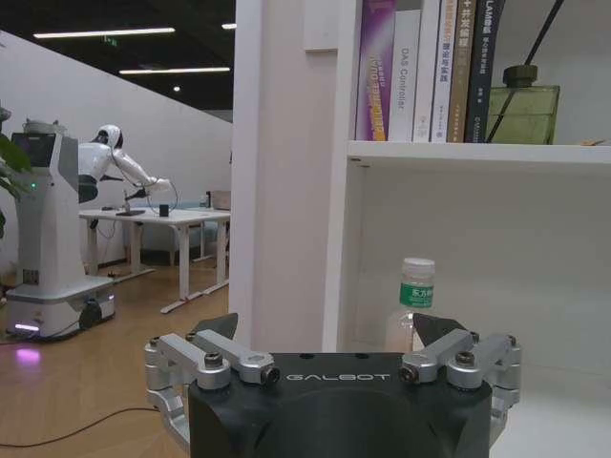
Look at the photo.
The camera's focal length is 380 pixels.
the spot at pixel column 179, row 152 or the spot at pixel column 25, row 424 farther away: The spot at pixel column 179, row 152
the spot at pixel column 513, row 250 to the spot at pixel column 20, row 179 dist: 9ft
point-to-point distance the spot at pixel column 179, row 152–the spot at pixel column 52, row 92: 6ft
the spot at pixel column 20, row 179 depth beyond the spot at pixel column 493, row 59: 6ft
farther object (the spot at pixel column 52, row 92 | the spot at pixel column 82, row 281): The spot at pixel column 52, row 92
